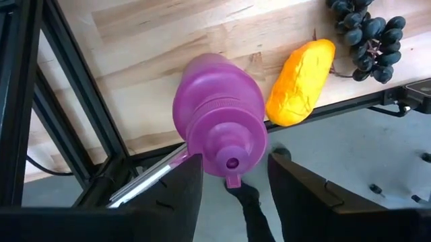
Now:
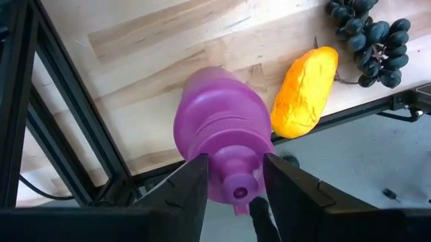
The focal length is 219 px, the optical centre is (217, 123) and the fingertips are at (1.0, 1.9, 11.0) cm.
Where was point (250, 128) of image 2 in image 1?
[244, 108]
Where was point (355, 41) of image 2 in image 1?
[352, 35]
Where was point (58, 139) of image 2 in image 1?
[59, 117]
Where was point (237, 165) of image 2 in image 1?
[231, 139]
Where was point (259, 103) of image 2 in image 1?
[255, 87]
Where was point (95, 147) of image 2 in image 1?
[96, 126]
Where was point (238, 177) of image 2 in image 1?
[231, 149]
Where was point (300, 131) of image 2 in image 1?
[293, 119]
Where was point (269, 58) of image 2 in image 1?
[268, 48]
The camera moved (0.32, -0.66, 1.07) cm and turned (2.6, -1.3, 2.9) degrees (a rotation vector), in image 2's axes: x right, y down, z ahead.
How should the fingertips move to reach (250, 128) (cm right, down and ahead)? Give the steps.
In image 1: (244, 108)
Lens distortion: small
Corrected for the turn = (244, 108) rotated by (-2.6, 1.3, -2.9) degrees = (248, 116)
Disparity in y = 116 − 128 = -12 px
Pixels from centre = 116 − 123 = -7 px
Depth = (focal length × move down − pixels from centre × move ahead) / disparity = (219 × (-0.66) − (-7) × 1.07) / (-12) = (-144.54 − (-7.49)) / (-12) = -137.05 / (-12) = 11.4 cm
Right of the camera = (x − centre x) × depth / focal length = (250 − 217) × 11.4 / 219 = 1.7 cm
Down from the camera = (y − centre y) × depth / focal length = (128 − 123) × 11.4 / 219 = 0.3 cm
Offset = (right, down, depth) − fingertips = (1.7, 0.3, 11.4) − (1.0, 1.9, 11.0) = (0.7, -1.6, 0.4) cm
If I closed now, would that point be between the fingertips? maybe
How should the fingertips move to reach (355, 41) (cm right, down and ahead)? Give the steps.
In image 1: (352, 35)
Lens distortion: small
Corrected for the turn = (352, 35) rotated by (-2.6, 1.3, -2.9) degrees = (352, 38)
Disparity in x = 352 − 355 = -3 px, too small to triangulate
Depth ≈ 22.3 cm
Right of the camera ≈ 14.2 cm
Down from the camera ≈ -8.5 cm
Offset = (right, down, depth) − fingertips = (14.2, -8.5, 22.3) − (1.0, 1.9, 11.0) = (13.2, -10.4, 11.3) cm
If I closed now, would that point be between the fingertips? no
